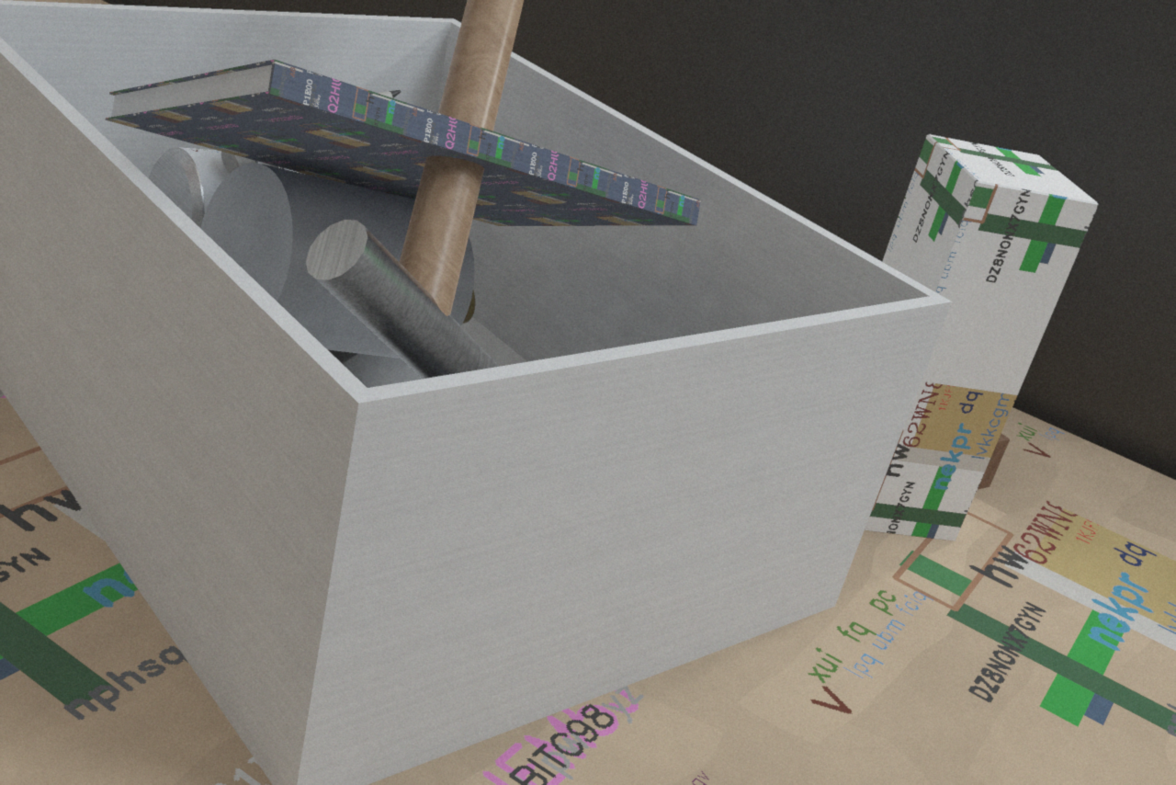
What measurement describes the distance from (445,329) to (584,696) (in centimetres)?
16.5

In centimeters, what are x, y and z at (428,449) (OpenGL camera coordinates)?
(-5.1, -1.8, -42.2)

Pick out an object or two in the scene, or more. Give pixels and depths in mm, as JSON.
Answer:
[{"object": "box", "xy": [1001, 308], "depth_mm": 672}, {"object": "book", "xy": [388, 146], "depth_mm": 552}]

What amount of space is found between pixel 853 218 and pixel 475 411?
601mm

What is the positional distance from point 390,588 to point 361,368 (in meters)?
0.33

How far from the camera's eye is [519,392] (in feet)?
1.43

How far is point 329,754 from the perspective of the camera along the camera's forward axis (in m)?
0.47

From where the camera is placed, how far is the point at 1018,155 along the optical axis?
2.291ft

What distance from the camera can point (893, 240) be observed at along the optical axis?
28.33 inches

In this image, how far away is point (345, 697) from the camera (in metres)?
0.46

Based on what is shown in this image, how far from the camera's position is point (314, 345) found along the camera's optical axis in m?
0.42

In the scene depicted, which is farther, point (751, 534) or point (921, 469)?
point (921, 469)

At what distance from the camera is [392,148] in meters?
0.56

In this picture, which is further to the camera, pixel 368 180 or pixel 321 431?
pixel 368 180

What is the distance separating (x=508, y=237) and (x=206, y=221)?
8.40 inches

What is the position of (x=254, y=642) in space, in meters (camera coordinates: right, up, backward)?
(-0.119, -0.089, -0.475)

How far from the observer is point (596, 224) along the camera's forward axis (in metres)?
0.68

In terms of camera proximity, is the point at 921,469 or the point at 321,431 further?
the point at 921,469
